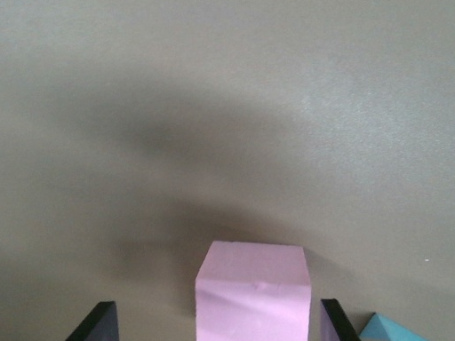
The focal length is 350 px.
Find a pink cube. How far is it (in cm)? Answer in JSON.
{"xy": [252, 288], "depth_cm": 18.0}
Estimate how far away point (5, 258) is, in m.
0.251
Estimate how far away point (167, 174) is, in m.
0.232
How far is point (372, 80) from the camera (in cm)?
21.2
